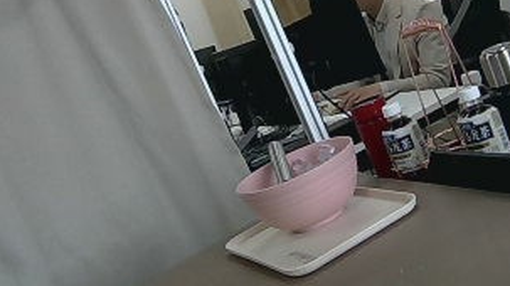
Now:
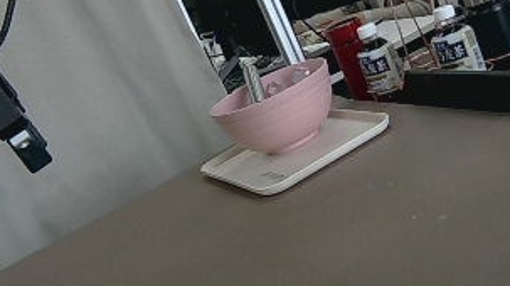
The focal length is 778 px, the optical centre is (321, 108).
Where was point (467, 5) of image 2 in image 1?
[491, 86]
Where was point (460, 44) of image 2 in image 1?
[486, 125]
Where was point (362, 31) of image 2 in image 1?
[387, 110]
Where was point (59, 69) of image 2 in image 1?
[82, 142]
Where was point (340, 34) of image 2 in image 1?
[364, 112]
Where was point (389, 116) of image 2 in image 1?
[416, 197]
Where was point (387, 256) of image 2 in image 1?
out of view
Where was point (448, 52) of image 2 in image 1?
[474, 133]
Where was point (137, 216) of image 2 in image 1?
out of view
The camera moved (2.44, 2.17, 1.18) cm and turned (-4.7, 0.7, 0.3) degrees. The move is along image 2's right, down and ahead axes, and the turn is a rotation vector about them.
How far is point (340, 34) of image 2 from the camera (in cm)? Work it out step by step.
Match in image 1: (364, 112)
Lens distortion: small
Corrected for the turn = (364, 112) rotated by (4.7, -0.7, -0.3) degrees = (354, 48)
Shift in x = 354 - 340 = 14 px
Pixels from centre = 354 - 321 = 33 px
Depth = (focal length × move right - pixels from centre × move ahead) / shift = (778 × 2.44 - 33 × 1.18) / 14 = (1898.32 - 38.94) / 14 = 1859.38 / 14 = 132.8 cm
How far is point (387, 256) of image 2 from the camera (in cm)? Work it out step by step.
Match in image 1: out of view, so can't triangulate
Depth ≈ 71.4 cm
